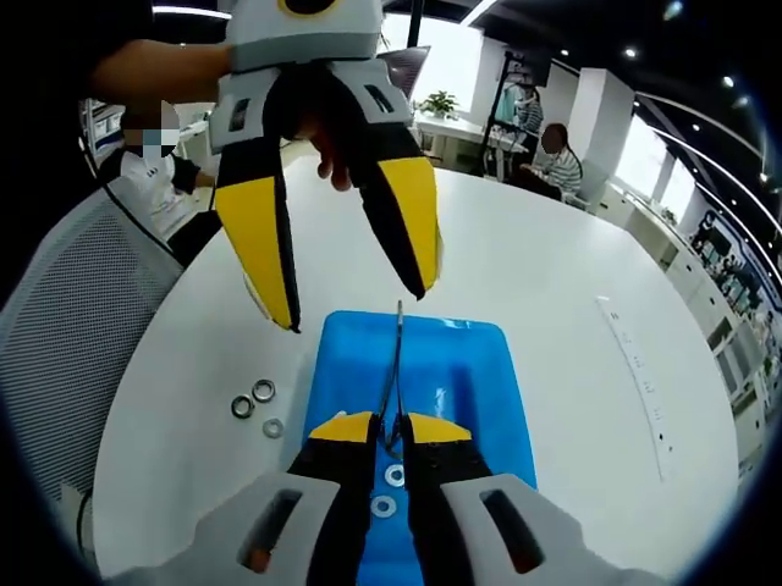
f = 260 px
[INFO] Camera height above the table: 18cm
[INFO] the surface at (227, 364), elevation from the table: 0cm
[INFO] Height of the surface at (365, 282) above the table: 0cm
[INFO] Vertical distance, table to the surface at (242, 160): 16cm
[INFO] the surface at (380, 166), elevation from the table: 15cm
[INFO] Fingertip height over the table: 5cm
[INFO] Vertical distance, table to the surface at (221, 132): 17cm
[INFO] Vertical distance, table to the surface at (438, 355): 2cm
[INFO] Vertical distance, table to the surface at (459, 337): 4cm
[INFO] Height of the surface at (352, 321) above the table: 5cm
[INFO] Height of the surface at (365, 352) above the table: 2cm
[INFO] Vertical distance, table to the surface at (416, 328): 5cm
